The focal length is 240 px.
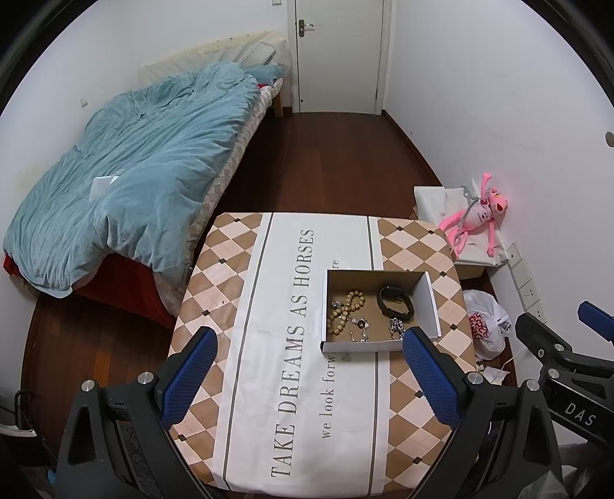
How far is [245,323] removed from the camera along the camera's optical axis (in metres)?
0.392

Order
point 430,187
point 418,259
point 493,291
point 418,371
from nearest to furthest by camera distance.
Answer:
point 418,371
point 418,259
point 493,291
point 430,187

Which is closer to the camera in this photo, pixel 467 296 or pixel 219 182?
pixel 219 182

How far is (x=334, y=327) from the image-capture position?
1.258 ft

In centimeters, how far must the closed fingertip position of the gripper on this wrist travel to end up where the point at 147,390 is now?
9.2

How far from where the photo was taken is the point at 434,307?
0.326 metres

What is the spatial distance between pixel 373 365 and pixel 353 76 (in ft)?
7.864

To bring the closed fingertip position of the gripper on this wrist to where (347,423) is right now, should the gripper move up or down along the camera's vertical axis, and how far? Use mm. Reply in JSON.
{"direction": "down", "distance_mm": 211}

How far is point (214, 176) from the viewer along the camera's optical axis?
2.034 ft

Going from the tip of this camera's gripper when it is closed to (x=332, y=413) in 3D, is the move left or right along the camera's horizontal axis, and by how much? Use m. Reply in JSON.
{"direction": "right", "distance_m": 0.037}

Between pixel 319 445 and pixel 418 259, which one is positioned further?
pixel 418 259

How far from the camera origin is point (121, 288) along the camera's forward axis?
516 mm

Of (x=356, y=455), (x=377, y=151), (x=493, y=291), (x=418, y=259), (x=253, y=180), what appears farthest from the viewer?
(x=377, y=151)

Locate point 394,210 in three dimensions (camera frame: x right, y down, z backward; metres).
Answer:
(0.471, -0.274, -1.204)

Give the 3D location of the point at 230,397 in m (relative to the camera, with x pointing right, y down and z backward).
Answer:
(-0.123, 0.218, -0.316)

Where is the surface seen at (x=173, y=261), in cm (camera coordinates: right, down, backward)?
(-28.1, 0.2, -43.5)

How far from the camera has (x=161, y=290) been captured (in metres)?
0.489

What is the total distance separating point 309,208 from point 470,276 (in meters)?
0.851

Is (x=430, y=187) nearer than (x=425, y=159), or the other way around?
(x=430, y=187)

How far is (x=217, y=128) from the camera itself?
0.655 meters

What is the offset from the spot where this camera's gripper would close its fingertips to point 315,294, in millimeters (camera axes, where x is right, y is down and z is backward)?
(13, 27, -293)

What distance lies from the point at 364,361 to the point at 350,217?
1.066ft

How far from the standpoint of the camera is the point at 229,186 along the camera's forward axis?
4.382 feet

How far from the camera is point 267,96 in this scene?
1.220m

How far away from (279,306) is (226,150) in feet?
1.785

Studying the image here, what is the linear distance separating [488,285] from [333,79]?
2149 millimetres

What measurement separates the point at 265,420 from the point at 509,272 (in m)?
0.981
